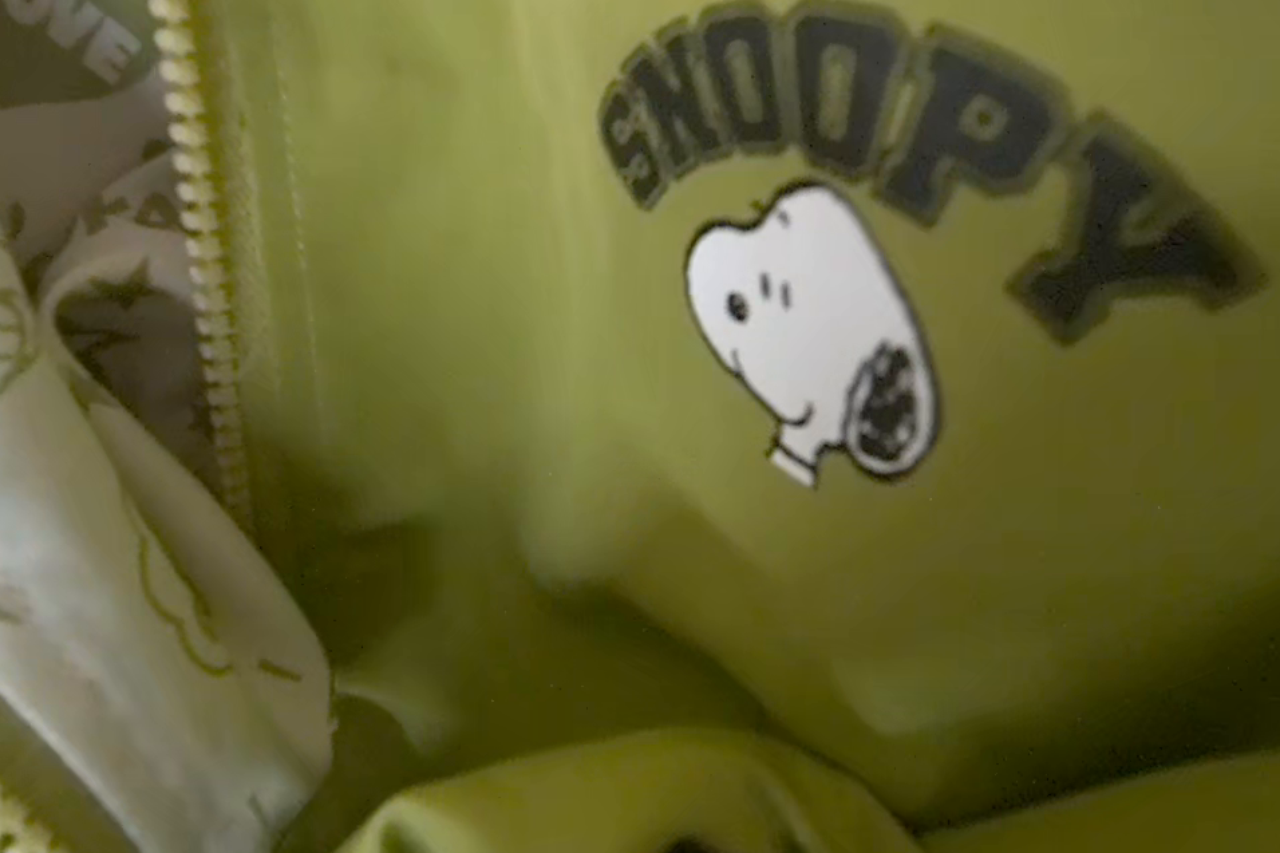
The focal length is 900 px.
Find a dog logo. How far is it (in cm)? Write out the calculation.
Pixel: (801, 308)
Opposite edges: (756, 221), (884, 479)
Apparent size = sqrt((884 - 756)**2 + (479 - 221)**2) = 288 px
Physical size ~ 3.3 cm
Distance = focal length * physical size / apparent size = 900 * 3.3 / 288 = 10.3 cm
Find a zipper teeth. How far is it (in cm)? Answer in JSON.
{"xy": [15, 844], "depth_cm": 10.8}
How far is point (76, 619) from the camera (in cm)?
11.2
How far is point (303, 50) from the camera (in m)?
0.121
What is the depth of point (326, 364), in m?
0.139
